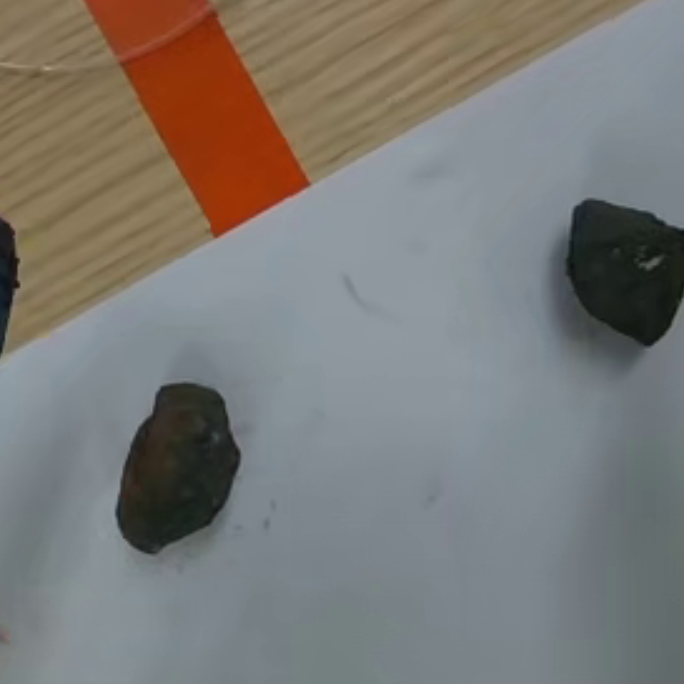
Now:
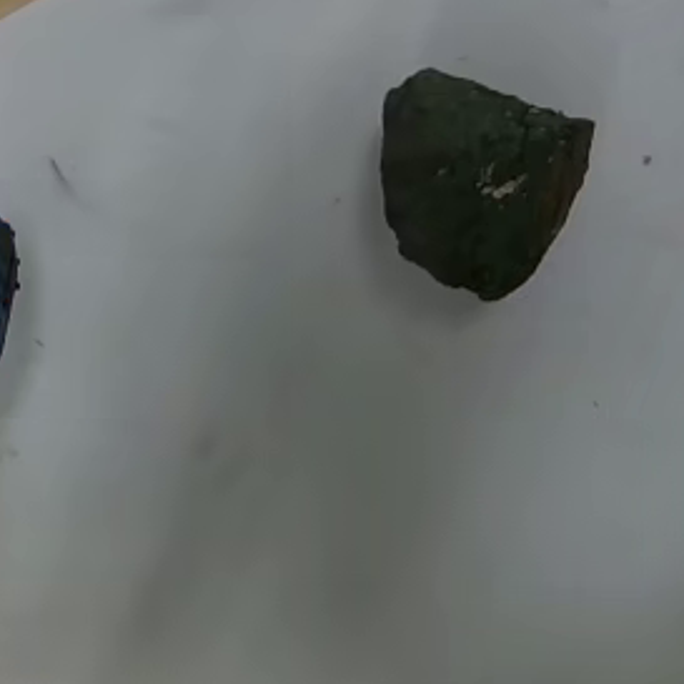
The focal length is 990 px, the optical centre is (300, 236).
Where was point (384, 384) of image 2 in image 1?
[566, 433]
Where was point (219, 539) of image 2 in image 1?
[449, 568]
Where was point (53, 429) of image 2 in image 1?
[331, 478]
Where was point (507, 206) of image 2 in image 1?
[654, 276]
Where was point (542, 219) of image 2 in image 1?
[676, 287]
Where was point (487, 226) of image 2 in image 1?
[642, 289]
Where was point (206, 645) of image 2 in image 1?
[438, 668]
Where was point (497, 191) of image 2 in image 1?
[648, 264]
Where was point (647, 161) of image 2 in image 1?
out of view
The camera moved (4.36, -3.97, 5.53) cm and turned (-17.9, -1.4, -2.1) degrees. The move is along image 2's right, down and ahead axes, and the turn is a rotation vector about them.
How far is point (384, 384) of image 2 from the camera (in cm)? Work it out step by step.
Same point in image 1: (566, 433)
Lens distortion: small
Without the rotation = (566, 433) rotated by (17.9, 1.4, 2.1) degrees = (587, 131)
Parallax in y = 131 - 384 = -253 px
Pixels from centre = 131 - 236 = -105 px
Depth = (focal length * move down - pixels from centre * move ahead) / parallax = (990 * (-3.97) - (-105) * 5.53) / (-253) = (-3930.3 - (-580.65)) / (-253) = -3349.65 / (-253) = 13.2 cm
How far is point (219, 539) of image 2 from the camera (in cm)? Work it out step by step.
Same point in image 1: (449, 568)
Lens distortion: small
Without the rotation = (449, 568) rotated by (17.9, 1.4, 2.1) degrees = (459, 253)
Parallax in y = 253 - 539 = -286 px
Pixels from centre = 253 - 236 = 17 px
Depth = (focal length * move down - pixels from centre * move ahead) / parallax = (990 * (-3.97) - 17 * 5.53) / (-286) = (-3930.3 - 94.01) / (-286) = -4024.31 / (-286) = 14.1 cm
